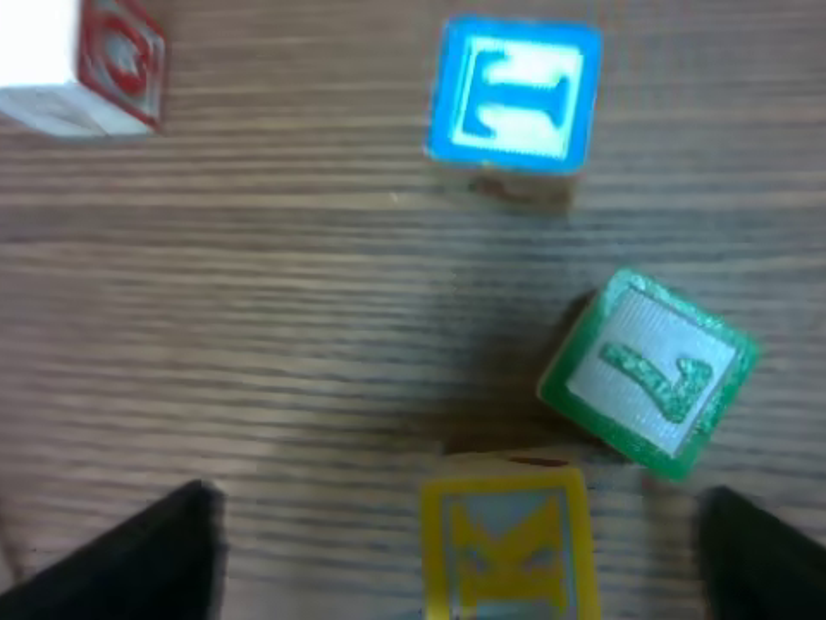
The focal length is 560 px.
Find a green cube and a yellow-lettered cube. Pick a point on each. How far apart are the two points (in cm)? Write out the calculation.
Green cube: pixel (649, 372), depth ~ 9.8 cm
Yellow-lettered cube: pixel (503, 543), depth ~ 9.8 cm
Gap in the image plane ~ 3.9 cm
Depth gap = 9.8 - 9.8 = 0.0 cm
Distance = sqrt(gap in the image plane**2 + depth gap**2) = sqrt(3.9**2 + 0.0**2) = 3.9 cm
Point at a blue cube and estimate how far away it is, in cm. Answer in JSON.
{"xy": [513, 95], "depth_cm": 10.7}
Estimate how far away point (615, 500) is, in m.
0.126
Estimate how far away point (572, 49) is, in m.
0.106
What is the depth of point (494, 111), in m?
0.107
